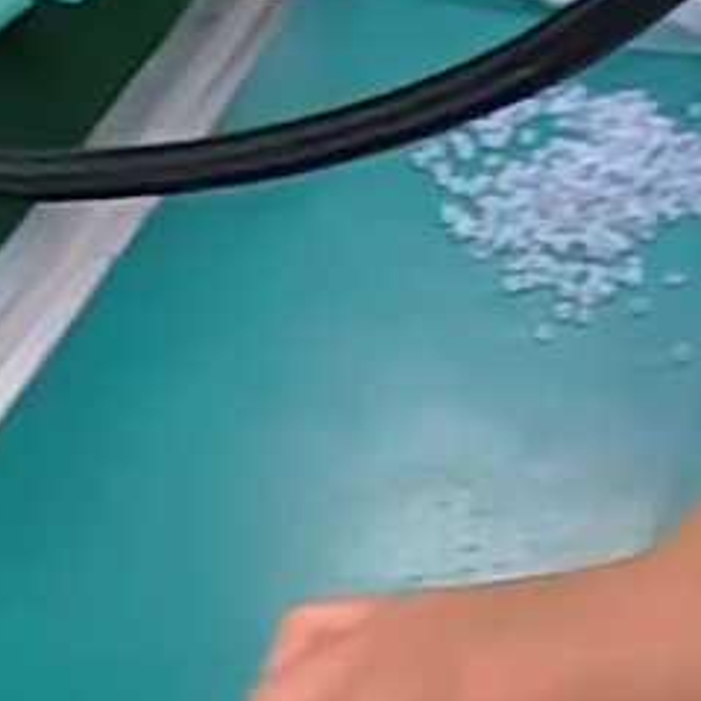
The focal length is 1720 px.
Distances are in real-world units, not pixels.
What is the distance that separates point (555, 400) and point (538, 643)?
11.6 centimetres

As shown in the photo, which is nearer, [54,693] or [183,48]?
[54,693]

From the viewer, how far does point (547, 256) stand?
53.4 cm

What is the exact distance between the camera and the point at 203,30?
60.0 cm

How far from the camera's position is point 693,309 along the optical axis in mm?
522

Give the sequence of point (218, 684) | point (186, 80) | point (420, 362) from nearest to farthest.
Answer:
1. point (218, 684)
2. point (420, 362)
3. point (186, 80)

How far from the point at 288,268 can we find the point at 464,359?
0.202 feet

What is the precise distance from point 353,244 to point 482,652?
17.1cm

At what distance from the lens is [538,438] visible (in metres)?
0.50

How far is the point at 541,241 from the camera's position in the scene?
0.54 meters

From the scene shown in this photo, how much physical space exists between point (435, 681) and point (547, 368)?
0.14 m

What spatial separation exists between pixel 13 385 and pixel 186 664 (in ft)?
0.35

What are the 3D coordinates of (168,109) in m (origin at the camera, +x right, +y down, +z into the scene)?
(-0.060, -0.080, 0.569)

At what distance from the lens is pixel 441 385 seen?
1.663 ft

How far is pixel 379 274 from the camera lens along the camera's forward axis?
52.9 cm

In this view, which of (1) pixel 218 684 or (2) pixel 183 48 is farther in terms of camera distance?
(2) pixel 183 48

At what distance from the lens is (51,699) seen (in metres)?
0.45

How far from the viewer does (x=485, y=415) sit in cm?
50.1

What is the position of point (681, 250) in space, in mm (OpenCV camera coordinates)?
(103, -31, 535)

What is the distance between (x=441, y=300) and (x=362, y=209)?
0.140 ft

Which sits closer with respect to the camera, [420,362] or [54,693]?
[54,693]

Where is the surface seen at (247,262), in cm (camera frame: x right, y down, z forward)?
(-3.1, -2.7, 52.8)

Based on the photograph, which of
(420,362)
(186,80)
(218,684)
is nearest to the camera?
(218,684)
